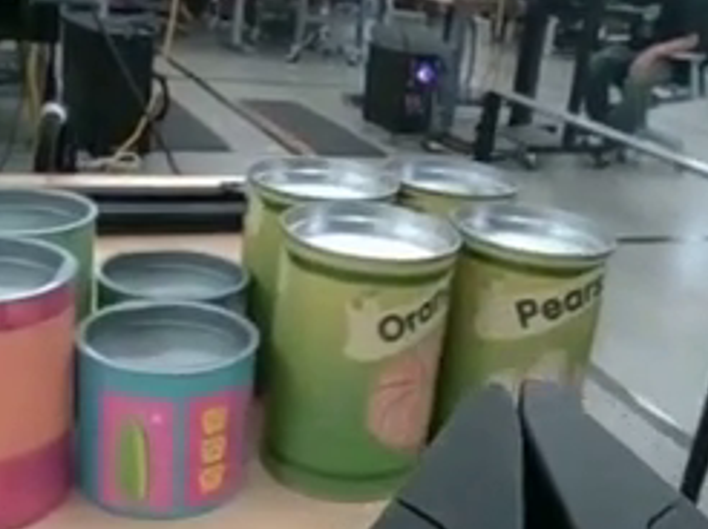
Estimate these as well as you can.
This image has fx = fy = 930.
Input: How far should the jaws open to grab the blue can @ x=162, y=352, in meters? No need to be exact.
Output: Approximately 0.06 m.
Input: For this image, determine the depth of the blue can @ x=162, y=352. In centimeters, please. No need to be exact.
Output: Approximately 35 cm.
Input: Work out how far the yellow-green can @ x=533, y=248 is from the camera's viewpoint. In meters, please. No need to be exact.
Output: Approximately 0.36 m.
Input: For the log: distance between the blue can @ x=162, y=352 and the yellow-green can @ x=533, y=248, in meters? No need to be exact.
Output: Approximately 0.15 m.
